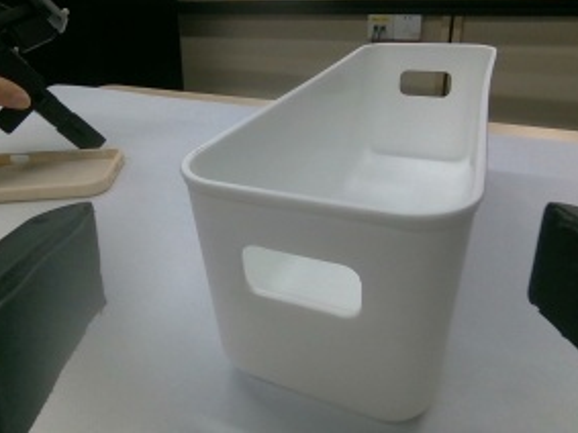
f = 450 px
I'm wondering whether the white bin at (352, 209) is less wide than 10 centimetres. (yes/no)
yes
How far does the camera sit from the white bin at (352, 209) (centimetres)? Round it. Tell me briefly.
12 centimetres from the camera.
